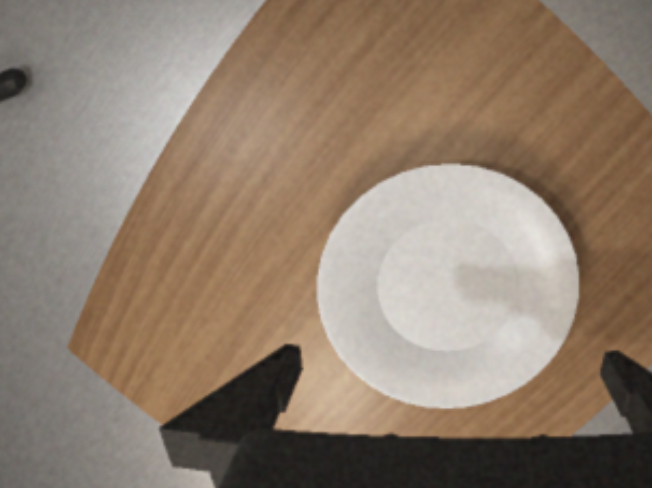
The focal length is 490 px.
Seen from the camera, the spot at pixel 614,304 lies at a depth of 25.5 cm.
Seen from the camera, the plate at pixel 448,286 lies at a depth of 26.8 cm.
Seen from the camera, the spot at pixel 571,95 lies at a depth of 22.9 cm.
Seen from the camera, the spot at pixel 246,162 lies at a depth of 27.4 cm.
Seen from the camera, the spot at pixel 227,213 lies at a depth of 28.5 cm.
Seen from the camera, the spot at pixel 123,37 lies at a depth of 26.6 cm.
